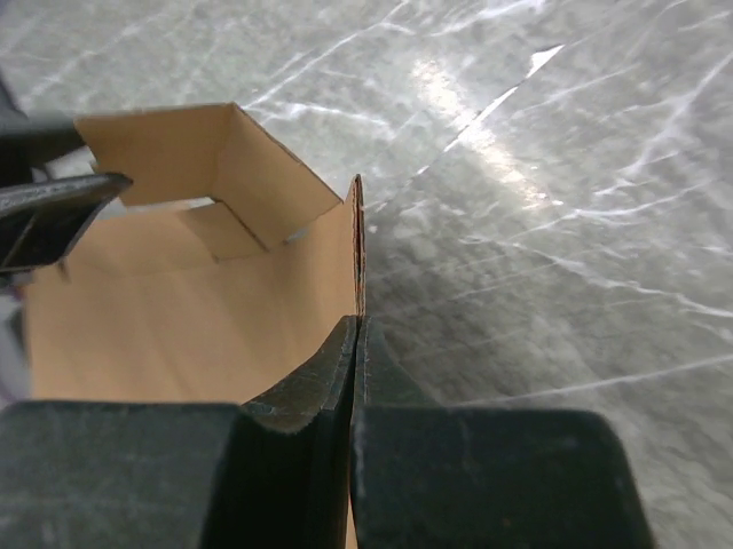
how far away is pixel 209,188 from the camera in this shot
Answer in a sentence.
It's 248 millimetres away.
For this image, determine the depth of pixel 182,164. Tell me briefly.
Depth: 229 millimetres.
I need to know which is nearer the camera, pixel 99,310 or pixel 545,326. Answer in a sentence.
I'd say pixel 545,326.
What is the distance between pixel 310,180 and pixel 545,326, measured point to point? Tell me briefly.
Best guess: 182 millimetres.
Determine the distance from pixel 182,164 to pixel 357,361. Tell me briefly.
Around 175 millimetres, point to point.
Quick one: depth of pixel 310,180? Tell me briefly.
Maybe 209 millimetres.
Tell me if pixel 357,361 is nearer to the camera than 170 millimetres. Yes or no?
yes
